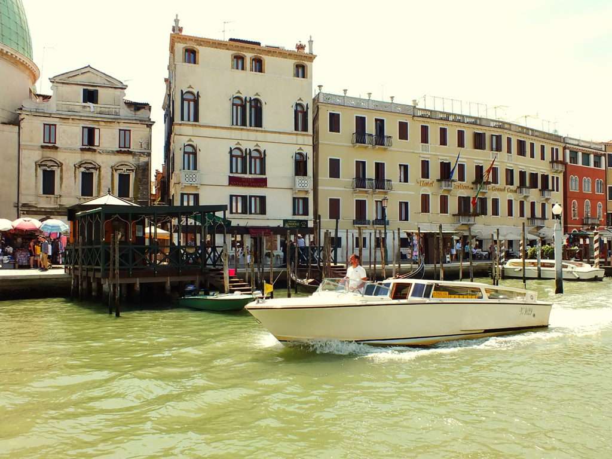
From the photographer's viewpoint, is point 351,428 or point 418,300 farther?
point 418,300

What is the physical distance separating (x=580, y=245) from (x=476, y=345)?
121ft

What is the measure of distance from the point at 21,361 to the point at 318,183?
81.7ft

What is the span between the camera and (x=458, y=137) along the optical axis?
123ft

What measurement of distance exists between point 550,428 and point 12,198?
30.5 metres

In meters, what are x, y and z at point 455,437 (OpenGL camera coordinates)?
(1.82, -2.53, -6.29)

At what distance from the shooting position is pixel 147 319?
15039 mm

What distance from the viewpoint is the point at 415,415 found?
6.96 m

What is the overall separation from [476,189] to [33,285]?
29881mm

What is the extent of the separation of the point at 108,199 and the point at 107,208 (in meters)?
2.30

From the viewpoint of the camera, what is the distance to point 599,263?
107 feet

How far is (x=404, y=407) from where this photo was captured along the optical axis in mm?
7293

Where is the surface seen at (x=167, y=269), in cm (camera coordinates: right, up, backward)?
(-502, -146, -1875)

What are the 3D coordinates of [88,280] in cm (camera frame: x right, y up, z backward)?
(-854, -201, -2031)

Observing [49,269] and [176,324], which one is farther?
[49,269]

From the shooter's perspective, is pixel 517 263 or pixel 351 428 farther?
pixel 517 263

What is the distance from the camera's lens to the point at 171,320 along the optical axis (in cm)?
1490

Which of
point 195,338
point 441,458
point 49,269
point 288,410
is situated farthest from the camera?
point 49,269

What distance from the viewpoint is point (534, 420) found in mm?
6828

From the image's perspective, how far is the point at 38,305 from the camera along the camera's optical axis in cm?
1791

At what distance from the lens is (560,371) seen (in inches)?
362

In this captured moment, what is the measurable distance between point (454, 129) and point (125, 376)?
33.4m

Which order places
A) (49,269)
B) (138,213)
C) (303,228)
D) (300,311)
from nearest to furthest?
1. (300,311)
2. (138,213)
3. (49,269)
4. (303,228)
